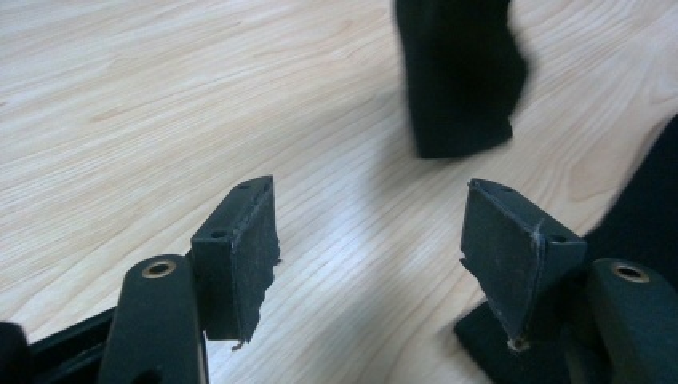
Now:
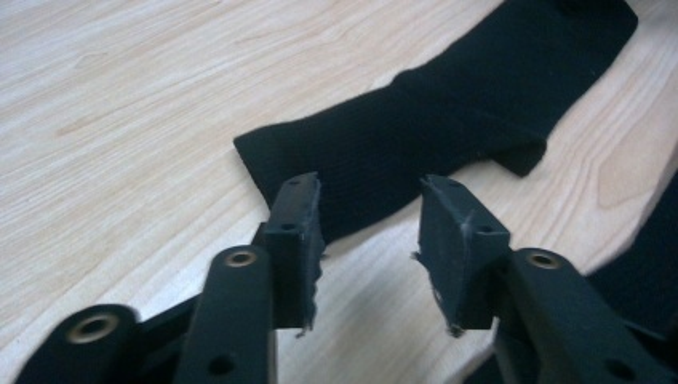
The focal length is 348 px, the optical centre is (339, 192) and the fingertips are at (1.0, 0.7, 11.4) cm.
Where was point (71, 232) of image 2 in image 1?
[101, 201]
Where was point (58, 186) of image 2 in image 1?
[91, 162]
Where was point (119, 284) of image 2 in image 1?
[146, 244]
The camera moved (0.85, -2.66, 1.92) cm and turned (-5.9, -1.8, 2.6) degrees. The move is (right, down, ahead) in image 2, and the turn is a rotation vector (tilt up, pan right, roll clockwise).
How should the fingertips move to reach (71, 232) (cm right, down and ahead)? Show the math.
Match in image 1: (101, 201)
Lens distortion: small
Corrected for the turn = (101, 201) rotated by (5.9, 1.8, -2.6) degrees = (116, 176)
Disparity in y = 176 - 232 = -56 px
Pixels from centre = 176 - 192 = -16 px
Depth = (focal length * move down - pixels from centre * move ahead) / disparity = (348 * (-2.66) - (-16) * 1.92) / (-56) = (-925.68 - (-30.72)) / (-56) = -894.96 / (-56) = 16.0 cm
Right of the camera ~ -12.5 cm
Down from the camera ~ 1.9 cm
Offset = (right, down, depth) - fingertips = (-12.5, 1.9, 16.0) - (1.0, 0.7, 11.4) = (-13.5, 1.2, 4.6) cm
Between the fingers? no
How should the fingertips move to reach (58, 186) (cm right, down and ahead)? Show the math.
Match in image 1: (91, 162)
Lens distortion: small
Corrected for the turn = (91, 162) rotated by (5.9, 1.8, -2.6) degrees = (102, 138)
Disparity in y = 138 - 186 = -48 px
Pixels from centre = 138 - 192 = -54 px
Depth = (focal length * move down - pixels from centre * move ahead) / disparity = (348 * (-2.66) - (-54) * 1.92) / (-48) = (-925.68 - (-103.68)) / (-48) = -822 / (-48) = 17.1 cm
Right of the camera ~ -14.0 cm
Down from the camera ~ -0.3 cm
Offset = (right, down, depth) - fingertips = (-14.0, -0.3, 17.1) - (1.0, 0.7, 11.4) = (-15.0, -1.0, 5.7) cm
Between the fingers? no
